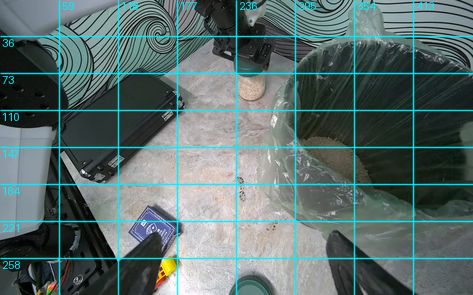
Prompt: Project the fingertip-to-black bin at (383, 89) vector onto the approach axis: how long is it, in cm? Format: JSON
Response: {"answer_cm": 18.7}

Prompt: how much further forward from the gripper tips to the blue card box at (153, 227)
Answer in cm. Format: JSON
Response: {"answer_cm": 17.7}

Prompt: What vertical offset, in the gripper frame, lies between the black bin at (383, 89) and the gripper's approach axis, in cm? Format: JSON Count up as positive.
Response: {"up_cm": 4.8}

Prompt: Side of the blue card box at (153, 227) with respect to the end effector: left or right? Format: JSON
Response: {"answer": "left"}

